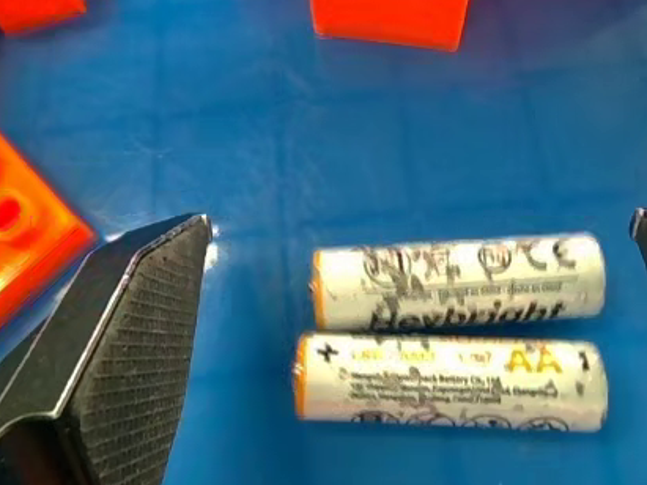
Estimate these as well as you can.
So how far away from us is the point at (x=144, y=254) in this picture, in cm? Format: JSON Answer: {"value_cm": 7.8}
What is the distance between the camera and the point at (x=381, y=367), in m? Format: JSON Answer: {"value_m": 0.103}
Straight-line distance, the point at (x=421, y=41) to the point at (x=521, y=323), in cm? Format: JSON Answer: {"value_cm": 6.2}
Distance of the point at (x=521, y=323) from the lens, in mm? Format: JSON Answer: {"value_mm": 113}
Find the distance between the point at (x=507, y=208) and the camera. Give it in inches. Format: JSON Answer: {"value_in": 4.7}
